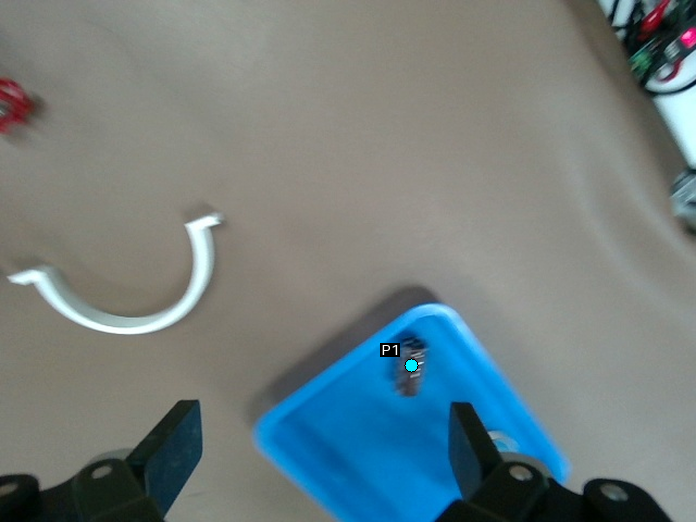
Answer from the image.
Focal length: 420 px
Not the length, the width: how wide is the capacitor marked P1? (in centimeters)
3.1 cm
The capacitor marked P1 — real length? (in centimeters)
6.6 cm
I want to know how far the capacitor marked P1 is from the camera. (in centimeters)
45.2 cm
